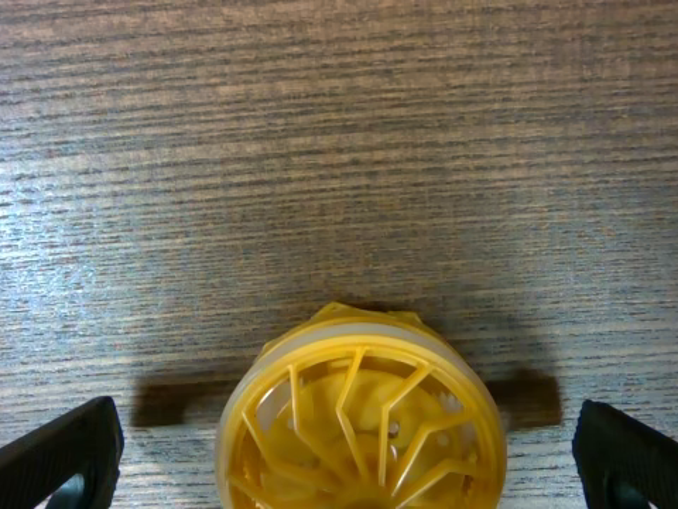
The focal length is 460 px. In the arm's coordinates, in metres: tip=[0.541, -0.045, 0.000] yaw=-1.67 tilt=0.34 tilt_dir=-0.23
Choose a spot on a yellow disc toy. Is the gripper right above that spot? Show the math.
Yellow disc toy: pixel (360, 429)
Spot straight below the gripper: (350, 421)
Gap right in the image ~ 0.001 m
Gap up in the image ~ 0.005 m
Image right, in the arm's axes = (cos(yaw), sin(yaw)) = (cos(-1.67), sin(-1.67)) = (-0.099, -0.995)
Image up, in the arm's axes = (-sin(yaw), cos(yaw)) = (0.995, -0.099)
Move = gap right * image right + gap up * image up = 0.001 * (-0.099, -0.995) + 0.005 * (0.995, -0.099) = (0.005, -0.001) m
New position = tip + move = (0.541, -0.045) + (0.005, -0.001) = (0.546, -0.046) m
Distance to move = sqrt(0.005**2 + (-0.001)**2) = 0.005 m
Lined up (within 0.02 m)? 0.005 < 0.02, so yes
